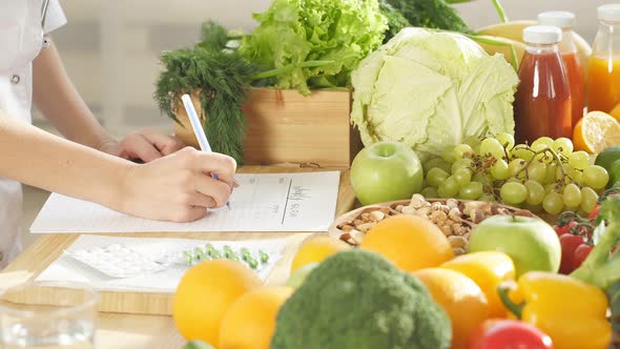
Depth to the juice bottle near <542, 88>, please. 1.54 m
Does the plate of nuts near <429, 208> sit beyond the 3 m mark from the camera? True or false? False
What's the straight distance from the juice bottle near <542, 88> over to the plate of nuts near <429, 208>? 0.27 m
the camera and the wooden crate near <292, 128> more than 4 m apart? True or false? False
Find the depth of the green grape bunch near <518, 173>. 1.42 m
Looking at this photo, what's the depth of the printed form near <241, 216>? 1.44 m
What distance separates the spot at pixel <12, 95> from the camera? 1.54 m
